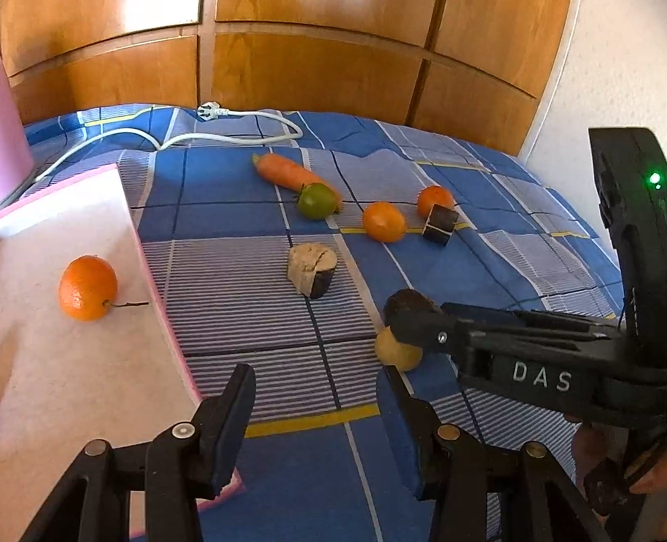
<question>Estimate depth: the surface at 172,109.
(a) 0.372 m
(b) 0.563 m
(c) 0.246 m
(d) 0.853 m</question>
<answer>(a)</answer>
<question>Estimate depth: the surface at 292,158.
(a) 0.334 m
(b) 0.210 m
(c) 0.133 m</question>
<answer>(a)</answer>
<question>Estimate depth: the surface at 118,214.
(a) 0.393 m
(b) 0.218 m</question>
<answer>(b)</answer>
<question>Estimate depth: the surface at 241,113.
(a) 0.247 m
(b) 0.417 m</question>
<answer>(b)</answer>
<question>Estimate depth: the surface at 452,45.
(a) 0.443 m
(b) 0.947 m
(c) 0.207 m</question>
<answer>(a)</answer>
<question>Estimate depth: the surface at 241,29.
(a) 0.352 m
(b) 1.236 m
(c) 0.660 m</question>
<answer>(a)</answer>
